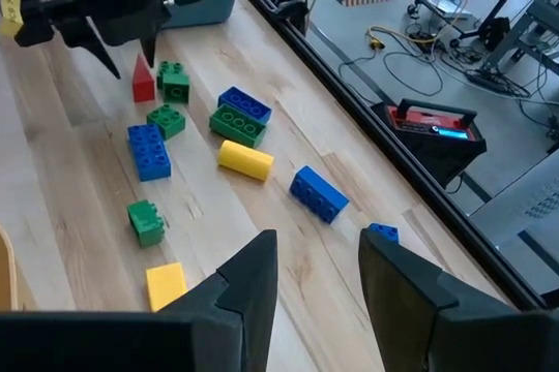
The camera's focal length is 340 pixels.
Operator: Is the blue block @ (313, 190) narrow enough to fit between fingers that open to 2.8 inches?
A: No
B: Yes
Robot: B
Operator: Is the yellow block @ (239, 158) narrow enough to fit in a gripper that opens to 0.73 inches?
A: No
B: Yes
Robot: A
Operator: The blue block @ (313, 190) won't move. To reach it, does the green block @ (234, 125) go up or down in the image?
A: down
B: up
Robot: A
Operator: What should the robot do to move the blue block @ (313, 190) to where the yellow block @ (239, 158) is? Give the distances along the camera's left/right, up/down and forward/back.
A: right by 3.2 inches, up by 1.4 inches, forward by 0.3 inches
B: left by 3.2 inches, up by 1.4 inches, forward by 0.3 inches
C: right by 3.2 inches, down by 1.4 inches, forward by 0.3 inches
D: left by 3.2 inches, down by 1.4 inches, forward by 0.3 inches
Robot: B
